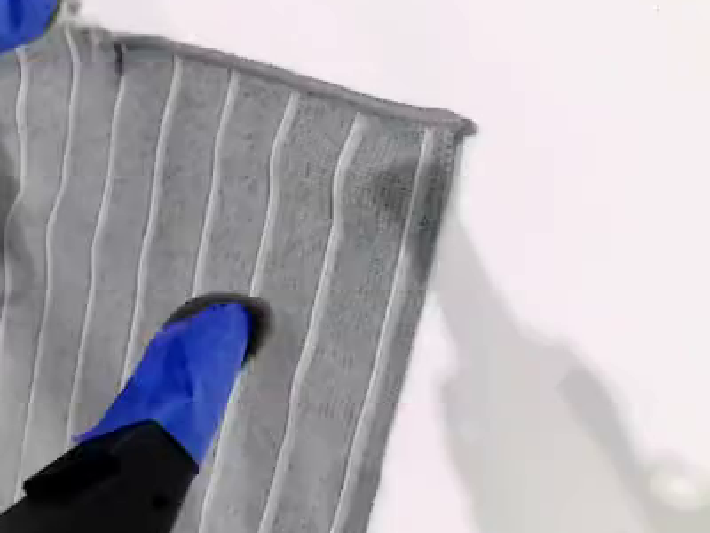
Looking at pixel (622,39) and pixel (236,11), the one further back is pixel (236,11).
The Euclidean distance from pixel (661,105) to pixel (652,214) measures 2.0 cm.
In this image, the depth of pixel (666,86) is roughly 15.0 cm.
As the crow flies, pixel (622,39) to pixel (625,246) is 3.9 cm.
